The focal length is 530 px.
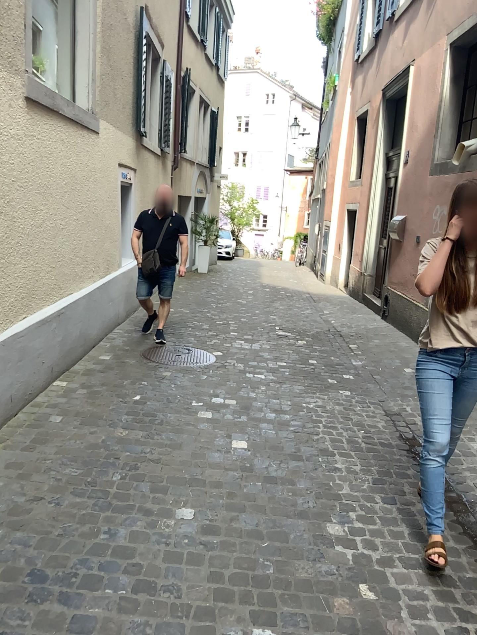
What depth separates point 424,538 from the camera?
8.02 ft

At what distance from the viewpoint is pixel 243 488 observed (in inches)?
107

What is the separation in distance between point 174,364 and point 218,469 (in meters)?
1.91

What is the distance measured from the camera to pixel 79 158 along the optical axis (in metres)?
4.45

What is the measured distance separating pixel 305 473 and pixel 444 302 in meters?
1.23

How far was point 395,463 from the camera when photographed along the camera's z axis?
3.17 metres

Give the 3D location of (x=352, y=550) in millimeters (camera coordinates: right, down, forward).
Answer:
(503, 1049, 2309)

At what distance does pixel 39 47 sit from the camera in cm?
378

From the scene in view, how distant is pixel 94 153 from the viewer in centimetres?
495

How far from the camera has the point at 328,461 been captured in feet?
10.3

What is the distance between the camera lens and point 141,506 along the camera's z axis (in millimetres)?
2469

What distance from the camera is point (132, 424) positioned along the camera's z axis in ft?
11.1

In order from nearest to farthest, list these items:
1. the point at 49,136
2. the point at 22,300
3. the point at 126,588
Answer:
the point at 126,588 < the point at 22,300 < the point at 49,136

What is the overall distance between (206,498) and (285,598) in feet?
2.34

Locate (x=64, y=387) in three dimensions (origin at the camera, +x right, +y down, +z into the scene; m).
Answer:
(-1.26, 0.56, 3.84)

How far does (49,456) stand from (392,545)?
70.1 inches

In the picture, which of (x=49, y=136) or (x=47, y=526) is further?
(x=49, y=136)

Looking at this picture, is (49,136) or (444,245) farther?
(49,136)

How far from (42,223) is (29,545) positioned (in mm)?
2224

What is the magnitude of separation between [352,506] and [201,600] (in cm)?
103

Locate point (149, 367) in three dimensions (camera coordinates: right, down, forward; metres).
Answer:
(-0.76, 0.49, 4.58)

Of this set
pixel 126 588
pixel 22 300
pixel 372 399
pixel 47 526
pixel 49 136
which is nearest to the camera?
pixel 126 588
